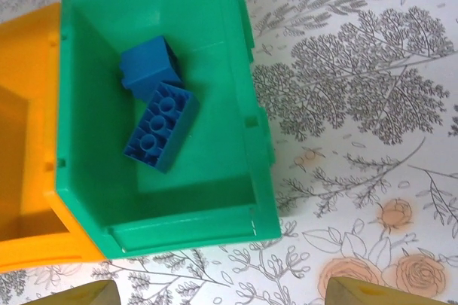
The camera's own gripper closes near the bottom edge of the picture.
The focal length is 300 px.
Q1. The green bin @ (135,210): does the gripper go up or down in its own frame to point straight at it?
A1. Down.

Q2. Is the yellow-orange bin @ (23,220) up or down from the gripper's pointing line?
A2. Down.

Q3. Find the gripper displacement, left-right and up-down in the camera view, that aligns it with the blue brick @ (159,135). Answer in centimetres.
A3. 4.5 cm left / 0.8 cm up.

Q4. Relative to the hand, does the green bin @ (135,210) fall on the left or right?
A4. Left.

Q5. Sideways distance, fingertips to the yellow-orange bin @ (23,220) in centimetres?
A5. 17.7 cm left.

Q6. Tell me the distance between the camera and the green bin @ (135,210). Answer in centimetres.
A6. Approx. 23.0 cm.

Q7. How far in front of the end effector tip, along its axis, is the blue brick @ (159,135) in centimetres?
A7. Approx. 14.7 cm.

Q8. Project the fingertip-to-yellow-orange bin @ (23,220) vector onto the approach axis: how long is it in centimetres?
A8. Approx. 15.5 cm.

